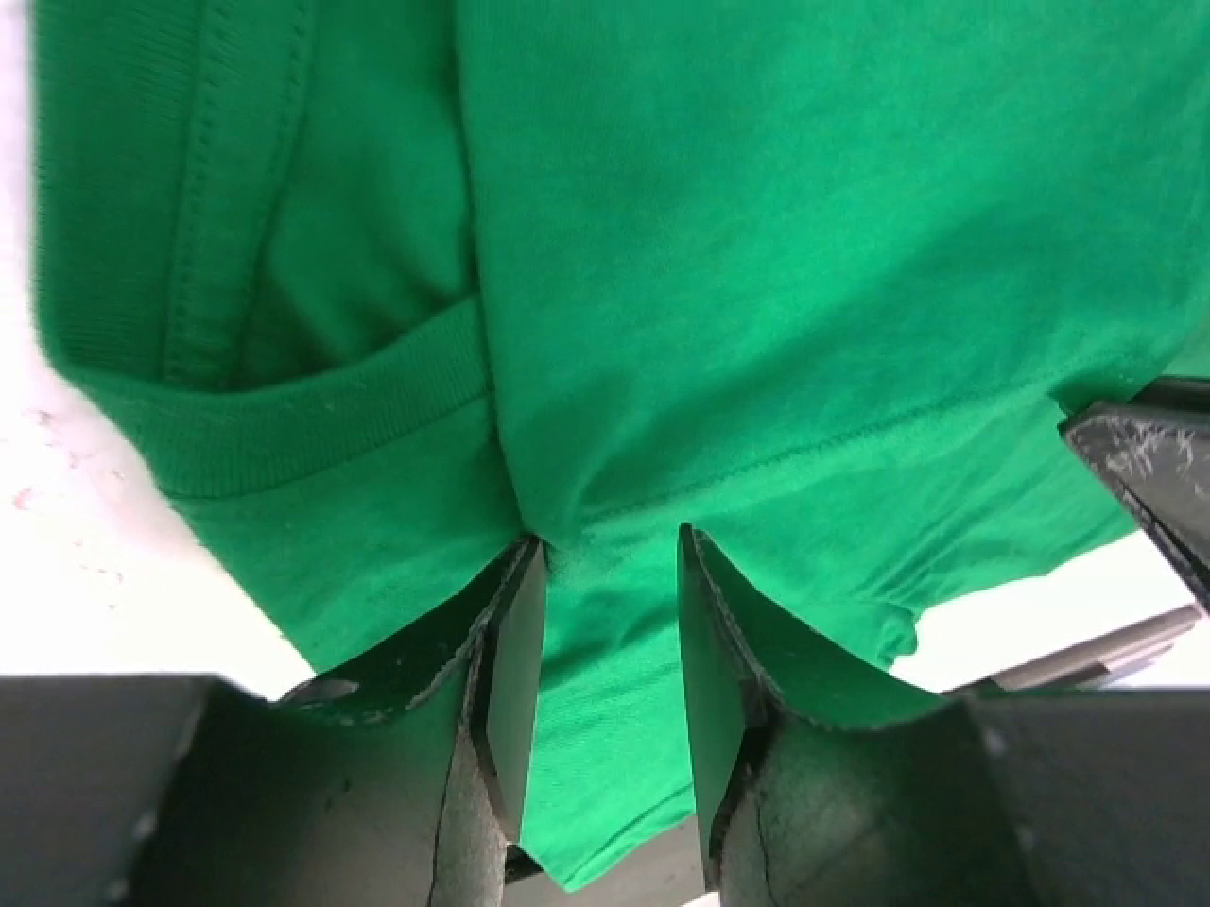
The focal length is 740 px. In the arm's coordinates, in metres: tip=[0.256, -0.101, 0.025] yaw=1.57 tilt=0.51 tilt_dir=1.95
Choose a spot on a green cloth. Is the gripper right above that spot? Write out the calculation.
Green cloth: pixel (422, 282)
Where the gripper would land: (600, 539)
Offset right in the image ~ -0.024 m
Offset up in the image ~ 0.059 m
Image right, in the arm's axes = (cos(yaw), sin(yaw)) = (cos(1.57), sin(1.57)) = (0.001, 1.000)
Image up, in the arm's axes = (-sin(yaw), cos(yaw)) = (-1.000, 0.001)
Move = offset right * image right + offset up * image up = -0.024 * (0.001, 1.000) + 0.059 * (-1.000, 0.001) = (-0.059, -0.024) m
Target = tip + move = (0.256, -0.101) + (-0.059, -0.024) = (0.197, -0.125) m
Distance to move = sqrt((-0.059)**2 + (-0.024)**2) = 0.064 m
Lined up (within 0.02 m)? 0.064 >= 0.02, so no
